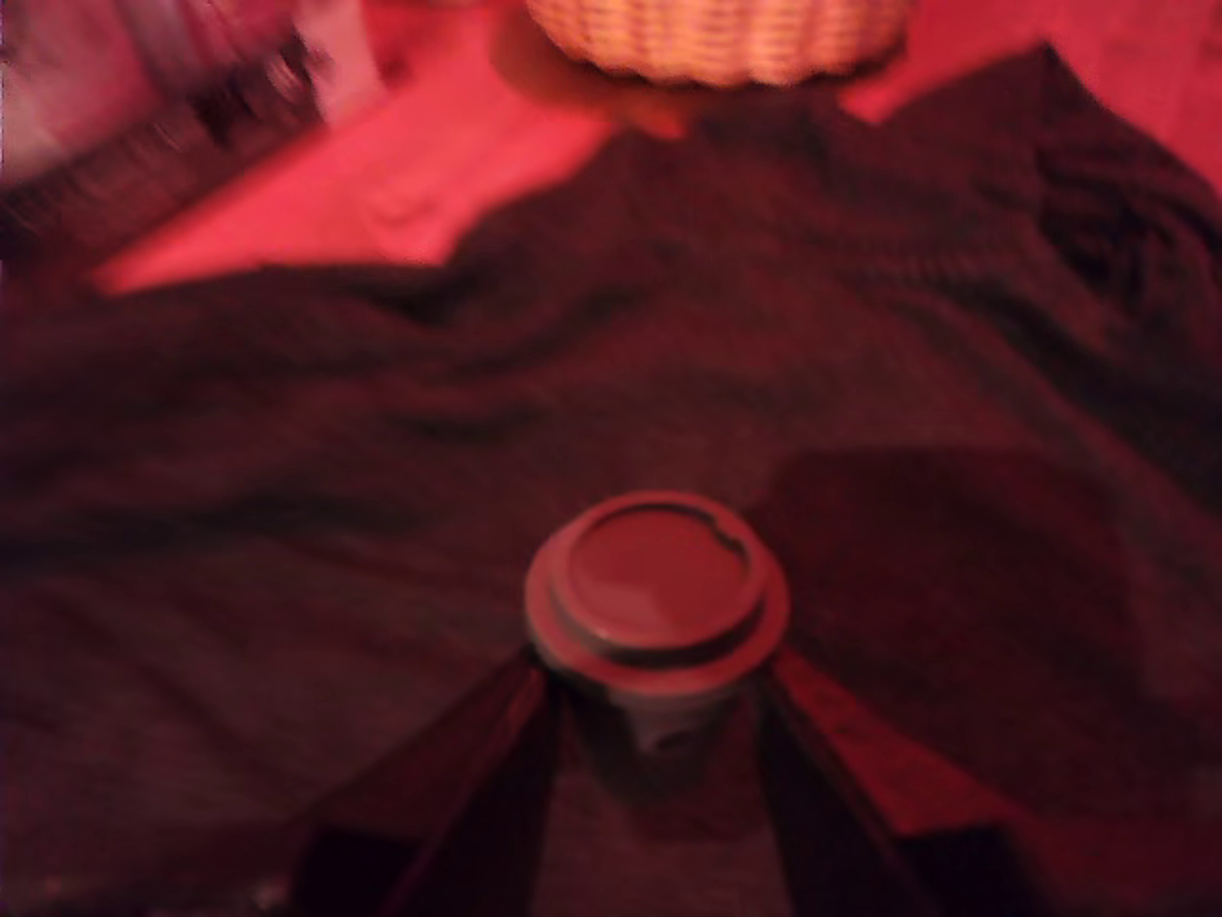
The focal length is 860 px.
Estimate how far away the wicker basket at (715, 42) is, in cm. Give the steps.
Real size ≈ 17.7 cm
Edge pixels: (554, 43), (894, 43)
Size in pixels = 894 − 554 = 340 px
Distance from the camera = focal length × real size ÷ size in pixels = 860 × 17.7 ÷ 340 = 44.8 cm
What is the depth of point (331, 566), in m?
0.264
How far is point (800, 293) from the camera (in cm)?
28.5
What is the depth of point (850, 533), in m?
0.254
